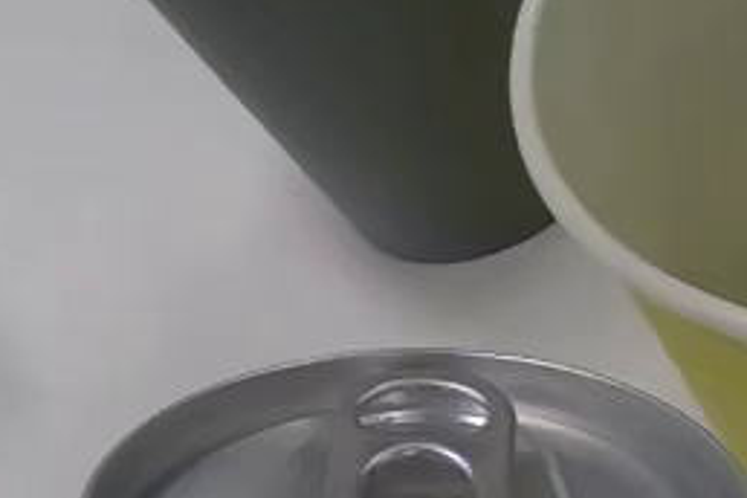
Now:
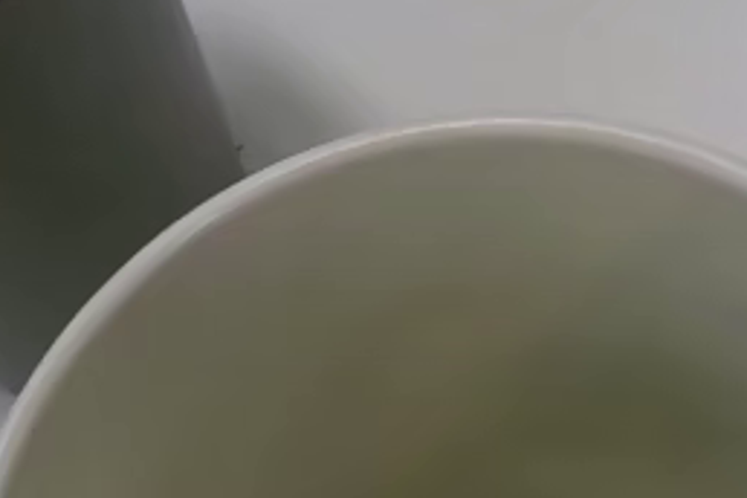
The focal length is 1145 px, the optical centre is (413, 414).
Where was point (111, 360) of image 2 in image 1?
out of view
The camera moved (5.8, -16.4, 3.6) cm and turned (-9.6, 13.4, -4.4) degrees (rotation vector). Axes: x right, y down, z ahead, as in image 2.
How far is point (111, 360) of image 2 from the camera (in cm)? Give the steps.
Match in image 1: out of view, so can't triangulate
Depth ≈ 25.7 cm
